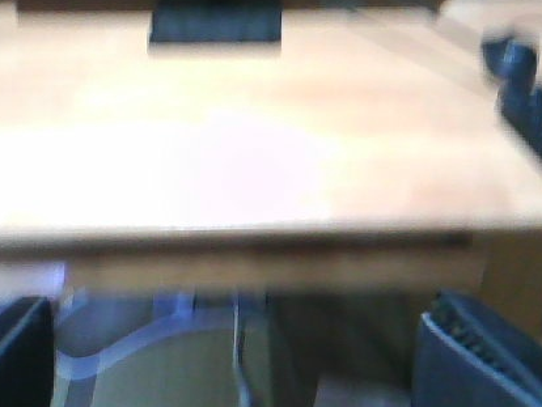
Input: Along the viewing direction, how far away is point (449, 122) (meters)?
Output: 0.695 meters
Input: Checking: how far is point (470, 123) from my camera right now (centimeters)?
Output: 69.3 centimeters
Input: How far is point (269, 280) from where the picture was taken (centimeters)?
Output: 63.9 centimeters
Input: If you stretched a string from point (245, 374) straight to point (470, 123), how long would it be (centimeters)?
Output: 81.0 centimeters
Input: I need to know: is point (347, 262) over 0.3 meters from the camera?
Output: Yep
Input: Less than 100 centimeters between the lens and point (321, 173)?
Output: Yep
